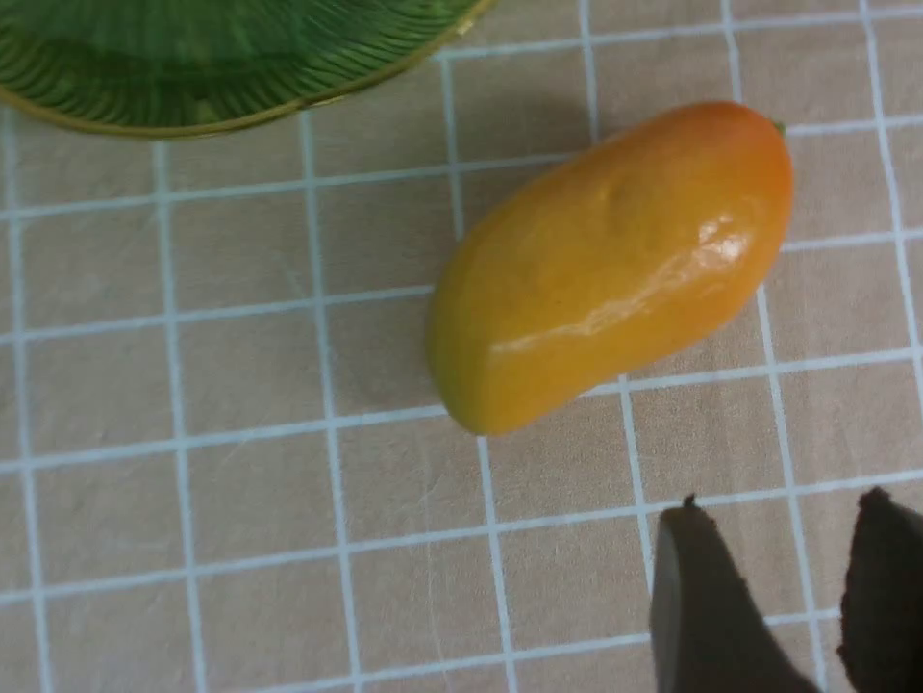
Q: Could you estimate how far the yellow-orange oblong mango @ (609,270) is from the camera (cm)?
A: 23.4 centimeters
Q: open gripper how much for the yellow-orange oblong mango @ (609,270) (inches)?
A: 2.4 inches
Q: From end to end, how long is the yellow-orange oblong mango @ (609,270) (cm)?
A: 11.4 centimeters
